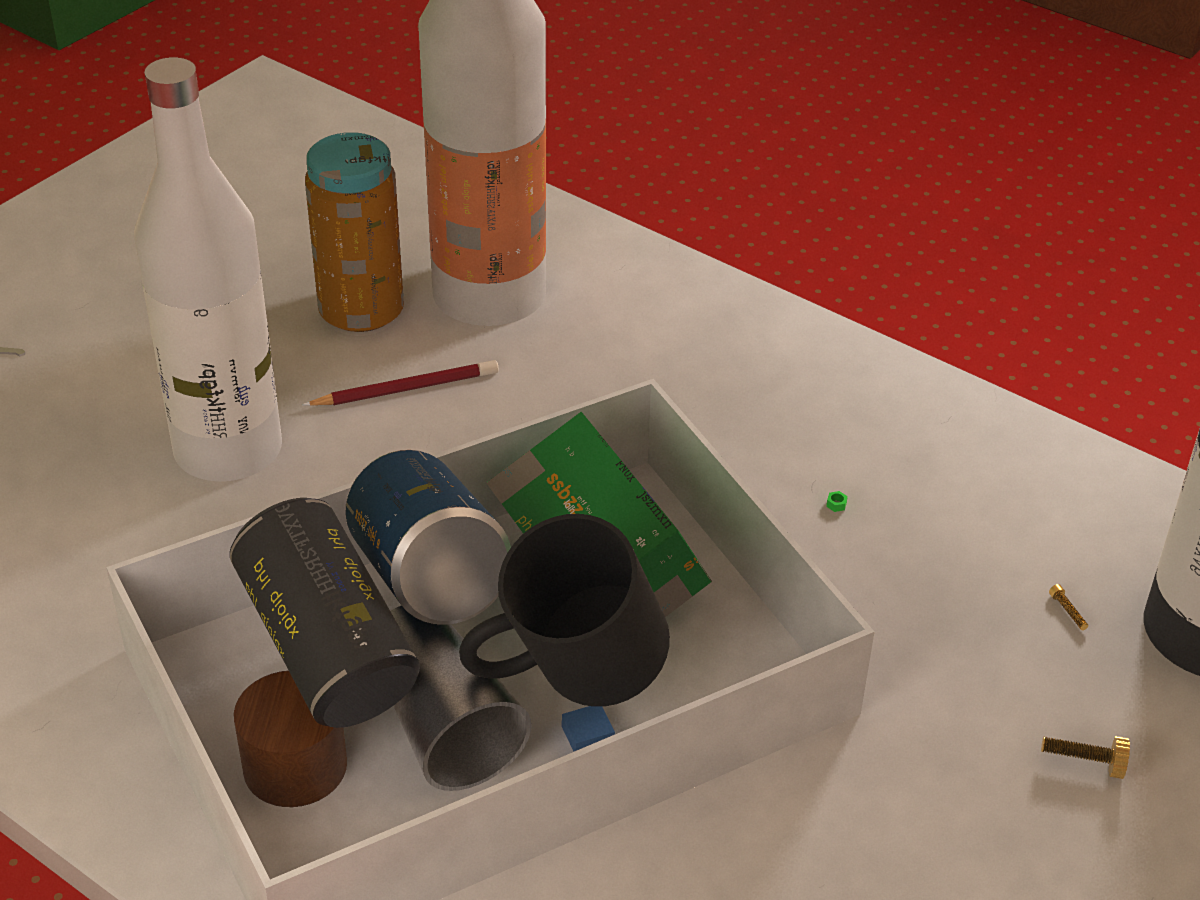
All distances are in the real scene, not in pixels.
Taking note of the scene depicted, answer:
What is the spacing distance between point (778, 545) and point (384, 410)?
335 mm

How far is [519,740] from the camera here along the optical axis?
1.119 m

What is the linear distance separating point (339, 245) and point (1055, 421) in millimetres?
532

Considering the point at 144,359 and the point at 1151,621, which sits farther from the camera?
the point at 144,359

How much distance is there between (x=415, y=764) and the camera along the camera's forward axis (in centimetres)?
113.1

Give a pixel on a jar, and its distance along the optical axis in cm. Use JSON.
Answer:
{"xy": [354, 231], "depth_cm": 136.8}

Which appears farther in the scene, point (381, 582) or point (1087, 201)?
point (1087, 201)

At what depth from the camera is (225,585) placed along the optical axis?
120.0 centimetres

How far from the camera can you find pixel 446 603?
1.115 m

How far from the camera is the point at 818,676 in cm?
111.8

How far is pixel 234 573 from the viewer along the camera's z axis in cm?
119.7

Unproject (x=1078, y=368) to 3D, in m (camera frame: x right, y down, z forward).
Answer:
(0.607, -0.103, 2.418)

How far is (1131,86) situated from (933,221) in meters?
0.506

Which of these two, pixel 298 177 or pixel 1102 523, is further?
pixel 298 177

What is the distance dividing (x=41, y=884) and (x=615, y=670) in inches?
38.14

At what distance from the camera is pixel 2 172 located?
2.700 m

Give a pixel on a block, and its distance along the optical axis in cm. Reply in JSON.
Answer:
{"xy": [586, 726], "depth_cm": 113.9}

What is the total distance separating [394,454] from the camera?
1.183 meters

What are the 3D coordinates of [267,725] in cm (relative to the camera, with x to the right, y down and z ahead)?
(-19.0, 15.7, 108.7)
